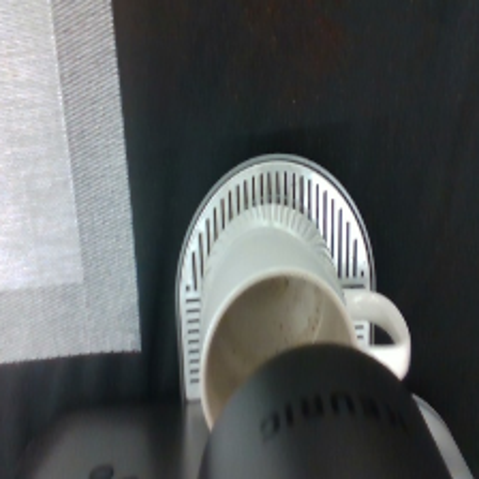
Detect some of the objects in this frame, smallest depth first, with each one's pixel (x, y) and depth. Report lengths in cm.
white mug: [272, 285], 39.3 cm
white placemat: [67, 259], 40.8 cm

